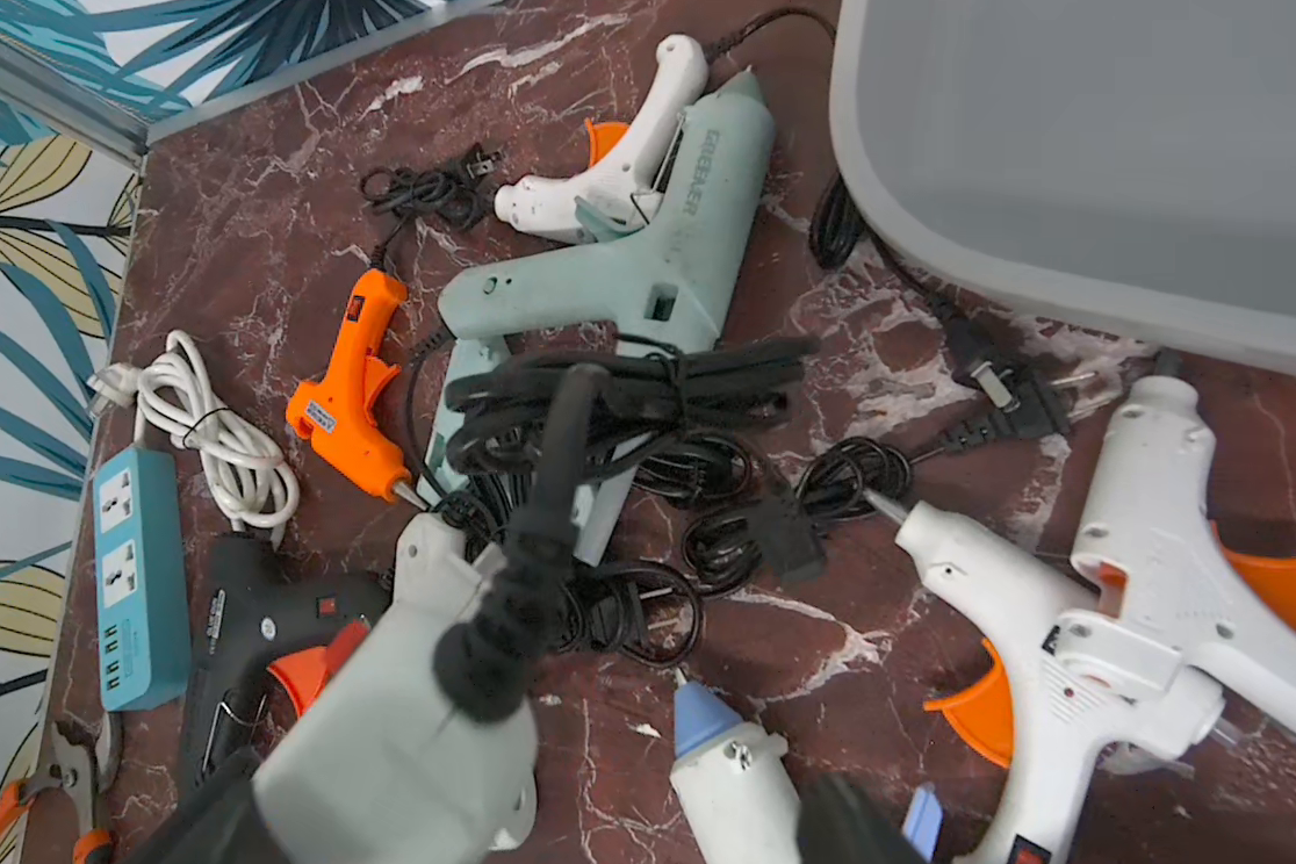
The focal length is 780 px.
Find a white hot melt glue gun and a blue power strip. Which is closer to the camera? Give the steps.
White hot melt glue gun: at (592, 204), depth: about 40.6 cm
Blue power strip: at (135, 486), depth: about 53.7 cm
Depths: 40.6 < 53.7
Closer to the camera: white hot melt glue gun
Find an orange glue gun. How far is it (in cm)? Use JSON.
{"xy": [329, 414], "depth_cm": 47.2}
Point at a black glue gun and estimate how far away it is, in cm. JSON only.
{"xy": [267, 617], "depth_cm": 44.1}
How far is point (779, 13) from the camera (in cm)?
40.6
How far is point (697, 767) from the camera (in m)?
0.30
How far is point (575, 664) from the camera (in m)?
0.38
